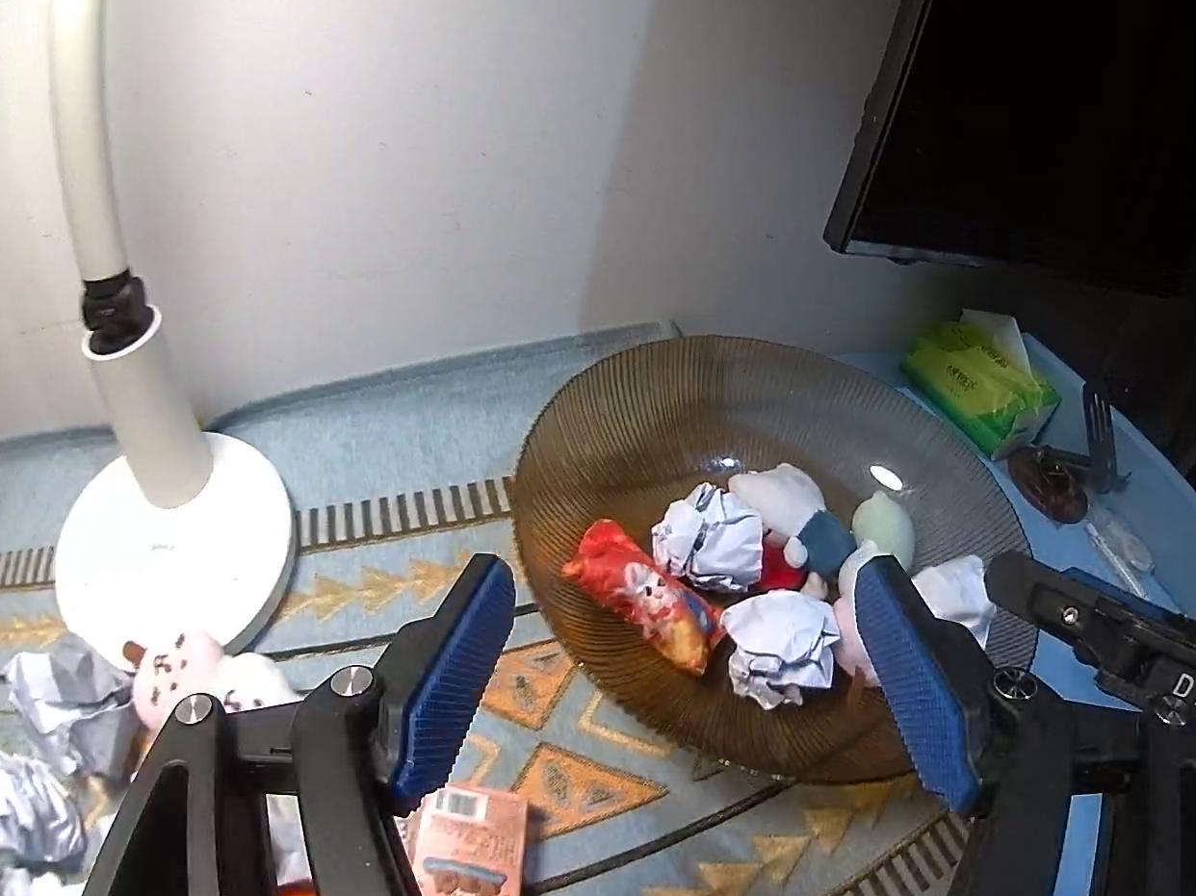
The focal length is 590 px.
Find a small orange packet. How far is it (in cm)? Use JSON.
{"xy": [475, 855], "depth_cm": 16.1}
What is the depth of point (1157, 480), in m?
0.40
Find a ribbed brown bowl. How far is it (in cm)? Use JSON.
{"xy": [648, 402], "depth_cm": 34.6}
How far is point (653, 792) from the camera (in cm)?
21.6
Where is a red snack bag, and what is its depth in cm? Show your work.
Position in the image: (648, 604)
Opposite edges: (580, 542), (714, 649)
Apparent size = sqrt((714 - 580)^2 + (649 - 542)^2) = 171 px
Actual size ≈ 7.8 cm
Distance = focal length * actual size / apparent size = 590 * 7.8 / 171 = 26.9 cm
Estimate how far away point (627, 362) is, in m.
0.33
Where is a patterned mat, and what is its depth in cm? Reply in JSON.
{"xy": [590, 797], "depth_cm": 20.8}
